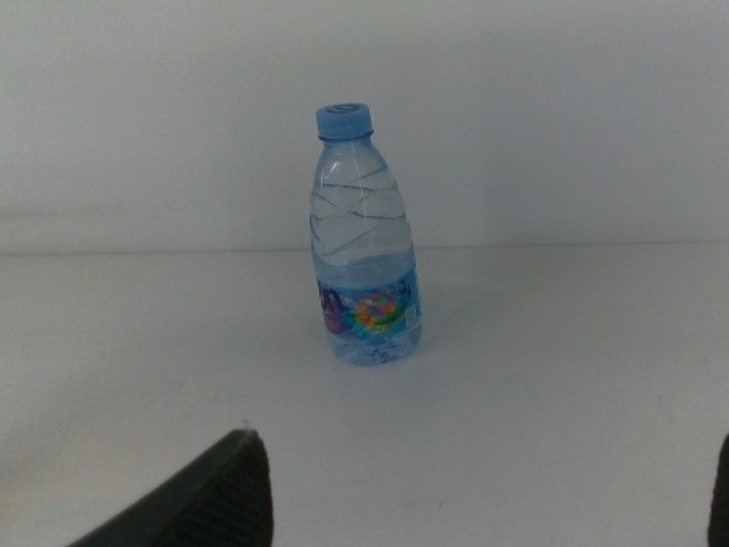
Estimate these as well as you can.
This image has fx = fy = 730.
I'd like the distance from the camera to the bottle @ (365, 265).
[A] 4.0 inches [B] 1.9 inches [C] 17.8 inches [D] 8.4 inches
[C]
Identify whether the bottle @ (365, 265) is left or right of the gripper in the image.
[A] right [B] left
[B]
